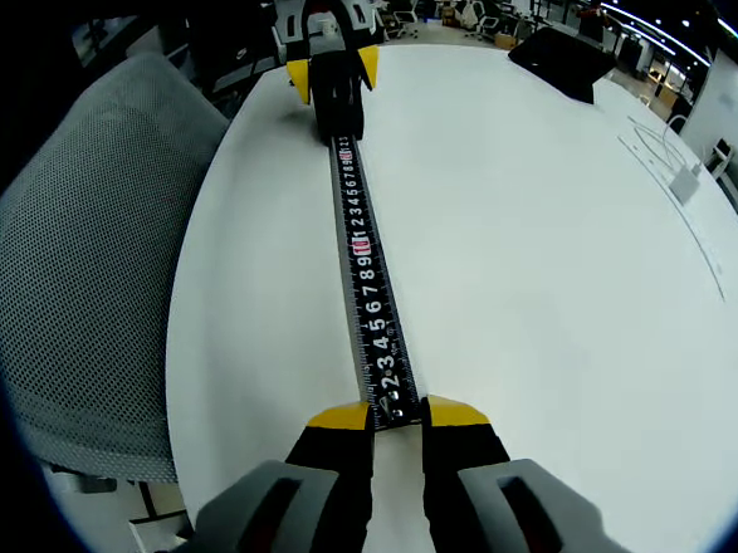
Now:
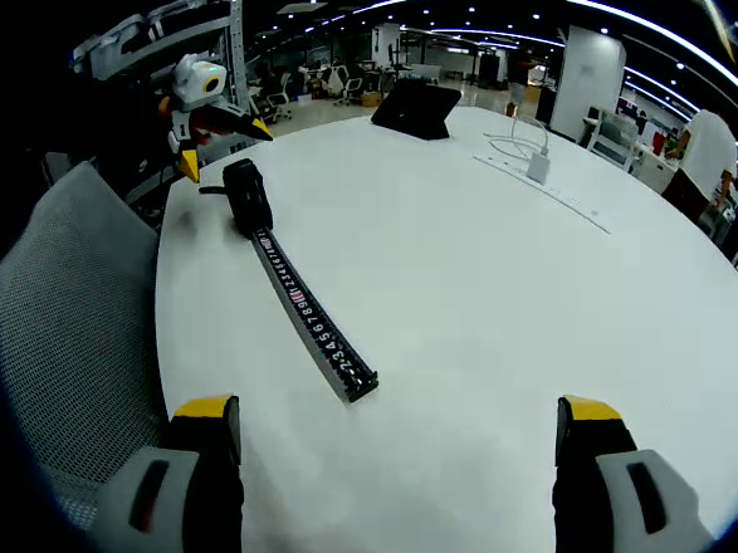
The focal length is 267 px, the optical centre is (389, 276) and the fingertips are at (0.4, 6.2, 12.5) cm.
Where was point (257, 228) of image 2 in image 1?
[340, 134]
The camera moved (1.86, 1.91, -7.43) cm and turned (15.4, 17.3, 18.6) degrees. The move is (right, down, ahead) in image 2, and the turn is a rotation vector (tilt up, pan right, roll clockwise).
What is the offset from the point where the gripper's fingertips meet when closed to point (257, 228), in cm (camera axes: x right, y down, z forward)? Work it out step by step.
In image 1: (340, 134)
Lens distortion: too large to triangulate
Estimated depth ≈ 28.6 cm
Right of the camera ≈ -15.8 cm
Down from the camera ≈ -5.7 cm
From the fingertips = (right, down, depth) − fingertips = (-15.8, -5.7, 28.6) − (0.4, 6.2, 12.5) = (-16.2, -11.9, 16.1) cm
Between the fingers? no
